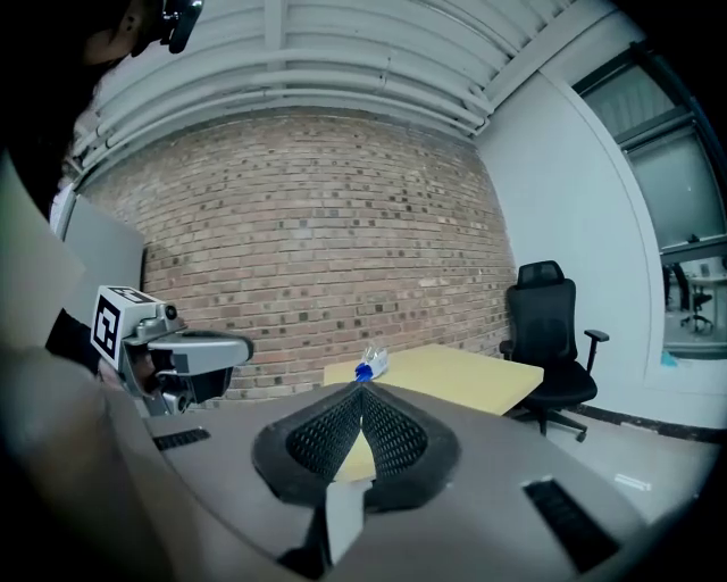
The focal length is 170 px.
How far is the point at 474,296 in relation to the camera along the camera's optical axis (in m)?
1.05

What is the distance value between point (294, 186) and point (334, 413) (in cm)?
105.2

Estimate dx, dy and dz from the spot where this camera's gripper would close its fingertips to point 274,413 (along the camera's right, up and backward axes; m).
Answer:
(-0.033, 0.001, 0.044)

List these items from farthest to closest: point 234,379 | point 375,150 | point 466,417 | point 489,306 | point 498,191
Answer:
point 498,191 → point 489,306 → point 375,150 → point 234,379 → point 466,417

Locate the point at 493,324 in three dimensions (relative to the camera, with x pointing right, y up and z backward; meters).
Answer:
(0.960, -0.204, -1.085)

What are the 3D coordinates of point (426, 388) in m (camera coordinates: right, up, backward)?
(0.182, -0.265, -0.448)

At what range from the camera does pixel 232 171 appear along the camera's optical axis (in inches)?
28.35

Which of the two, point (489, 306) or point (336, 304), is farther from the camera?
point (489, 306)

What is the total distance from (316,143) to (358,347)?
125.5cm

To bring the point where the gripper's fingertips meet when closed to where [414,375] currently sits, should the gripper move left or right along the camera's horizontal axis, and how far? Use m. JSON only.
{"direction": "right", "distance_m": 0.181}

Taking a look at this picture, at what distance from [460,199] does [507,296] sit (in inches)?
33.11

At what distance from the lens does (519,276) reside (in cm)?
100.3

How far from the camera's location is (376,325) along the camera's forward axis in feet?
2.86

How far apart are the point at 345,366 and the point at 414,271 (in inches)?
24.51

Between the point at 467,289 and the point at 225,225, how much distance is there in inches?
58.07

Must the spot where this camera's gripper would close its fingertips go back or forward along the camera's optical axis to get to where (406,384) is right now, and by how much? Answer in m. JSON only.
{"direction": "forward", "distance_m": 0.385}

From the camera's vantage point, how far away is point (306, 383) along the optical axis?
76.6 centimetres

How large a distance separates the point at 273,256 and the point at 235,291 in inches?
9.88

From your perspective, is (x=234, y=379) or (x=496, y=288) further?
(x=496, y=288)

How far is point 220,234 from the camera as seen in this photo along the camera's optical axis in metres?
0.70

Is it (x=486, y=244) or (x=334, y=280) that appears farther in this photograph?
(x=486, y=244)

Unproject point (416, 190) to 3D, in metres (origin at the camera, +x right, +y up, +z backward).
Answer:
(0.346, 0.701, -0.997)

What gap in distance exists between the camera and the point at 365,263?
878 millimetres

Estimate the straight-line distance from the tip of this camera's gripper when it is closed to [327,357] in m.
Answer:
0.76

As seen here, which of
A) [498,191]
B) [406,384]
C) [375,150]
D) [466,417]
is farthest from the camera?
[498,191]

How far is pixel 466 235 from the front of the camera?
107.3cm

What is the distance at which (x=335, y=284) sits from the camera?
83.5cm
